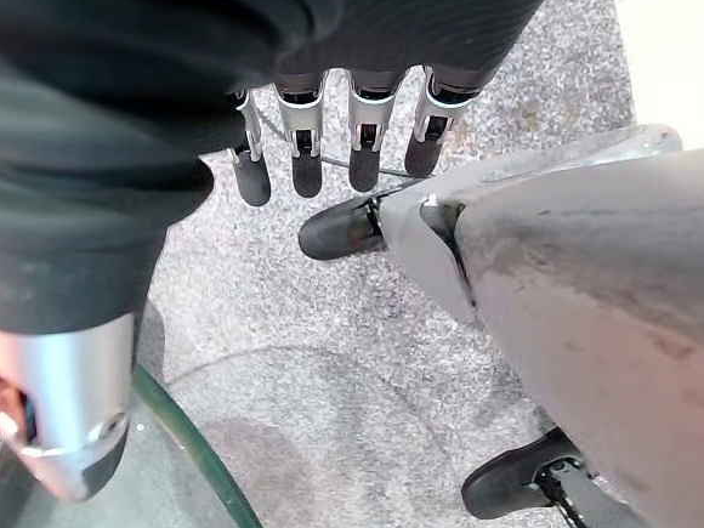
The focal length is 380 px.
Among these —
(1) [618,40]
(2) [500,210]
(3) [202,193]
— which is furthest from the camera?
(1) [618,40]

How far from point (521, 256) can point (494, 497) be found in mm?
586

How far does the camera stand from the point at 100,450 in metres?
0.06

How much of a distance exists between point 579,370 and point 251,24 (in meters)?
0.09

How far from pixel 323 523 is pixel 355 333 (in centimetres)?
31.2

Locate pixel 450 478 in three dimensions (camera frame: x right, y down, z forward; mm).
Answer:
(149, 327, 584)

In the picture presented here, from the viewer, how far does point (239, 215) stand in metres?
0.56

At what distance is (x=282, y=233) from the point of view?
562 mm

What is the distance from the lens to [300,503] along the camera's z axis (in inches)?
23.26

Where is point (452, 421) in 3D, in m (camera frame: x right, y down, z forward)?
(0.149, 0.238, 0.579)

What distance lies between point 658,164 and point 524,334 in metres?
0.05

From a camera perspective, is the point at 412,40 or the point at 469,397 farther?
the point at 469,397

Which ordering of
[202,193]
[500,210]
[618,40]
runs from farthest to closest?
[618,40] > [500,210] > [202,193]

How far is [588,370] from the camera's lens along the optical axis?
7.8 cm

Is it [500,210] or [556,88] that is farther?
[556,88]

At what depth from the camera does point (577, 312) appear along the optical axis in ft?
0.26

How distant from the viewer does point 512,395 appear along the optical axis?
0.58 metres

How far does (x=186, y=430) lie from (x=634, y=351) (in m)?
0.18

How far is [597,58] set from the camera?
519 millimetres

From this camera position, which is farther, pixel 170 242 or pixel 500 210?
pixel 170 242

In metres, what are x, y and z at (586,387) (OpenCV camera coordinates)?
(0.047, 0.025, 0.079)

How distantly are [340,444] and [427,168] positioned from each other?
522 millimetres

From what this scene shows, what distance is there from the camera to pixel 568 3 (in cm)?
51.7
